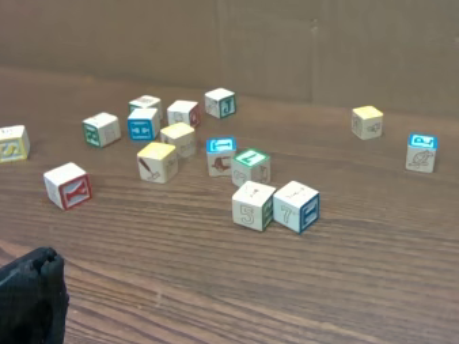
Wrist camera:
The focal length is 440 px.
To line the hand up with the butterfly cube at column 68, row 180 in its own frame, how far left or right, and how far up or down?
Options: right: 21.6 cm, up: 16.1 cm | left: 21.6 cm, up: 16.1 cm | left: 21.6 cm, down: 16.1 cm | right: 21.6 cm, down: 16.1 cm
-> left: 21.6 cm, down: 16.1 cm
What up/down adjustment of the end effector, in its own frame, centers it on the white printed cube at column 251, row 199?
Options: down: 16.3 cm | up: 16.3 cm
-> down: 16.3 cm
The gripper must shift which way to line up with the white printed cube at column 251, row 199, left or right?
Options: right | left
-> left
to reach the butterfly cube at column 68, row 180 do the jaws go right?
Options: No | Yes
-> No
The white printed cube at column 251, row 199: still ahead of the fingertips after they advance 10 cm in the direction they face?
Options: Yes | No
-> Yes
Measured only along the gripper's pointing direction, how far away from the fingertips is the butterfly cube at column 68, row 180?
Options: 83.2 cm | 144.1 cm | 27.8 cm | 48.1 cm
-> 27.8 cm
